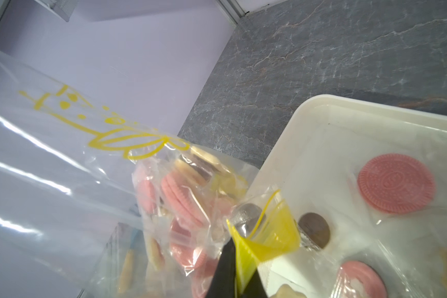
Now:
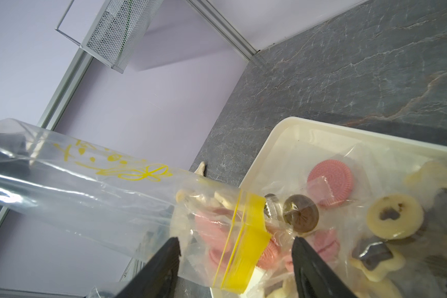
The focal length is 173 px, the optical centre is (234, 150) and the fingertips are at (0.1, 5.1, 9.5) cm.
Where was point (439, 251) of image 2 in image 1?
out of view
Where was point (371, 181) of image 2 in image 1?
out of view
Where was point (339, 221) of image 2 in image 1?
[419, 235]
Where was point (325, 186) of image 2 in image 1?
[392, 187]
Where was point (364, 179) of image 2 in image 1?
out of view
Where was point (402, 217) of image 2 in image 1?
out of view
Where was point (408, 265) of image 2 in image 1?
out of view
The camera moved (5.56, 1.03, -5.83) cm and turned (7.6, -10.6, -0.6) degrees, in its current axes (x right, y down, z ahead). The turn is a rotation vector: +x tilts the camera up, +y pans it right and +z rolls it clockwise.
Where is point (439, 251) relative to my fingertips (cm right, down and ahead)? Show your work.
Same point in image 1: out of view, so can't triangulate
Depth ≈ 8.6 cm
Right of the camera ≈ 10.2 cm
Down from the camera ≈ 4.7 cm
From the fingertips = (right, down, depth) − fingertips = (10.2, 4.7, 8.6) − (0.1, 5.1, 9.5) = (10.1, -0.4, -0.9) cm
Would the fingertips close on that exact spot? no
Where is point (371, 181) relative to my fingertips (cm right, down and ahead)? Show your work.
Same point in image 1: out of view, so can't triangulate
Depth ≈ 14.0 cm
Right of the camera = (x − centre x) × depth / focal length = (371 − 234) × 14.0 / 173 = 11.1 cm
Down from the camera = (y − centre y) × depth / focal length = (181 − 150) × 14.0 / 173 = 2.5 cm
From the fingertips = (right, down, depth) − fingertips = (11.1, 2.5, 14.0) − (0.1, 5.1, 9.5) = (11.0, -2.6, 4.5) cm
Would the fingertips close on that exact spot? no
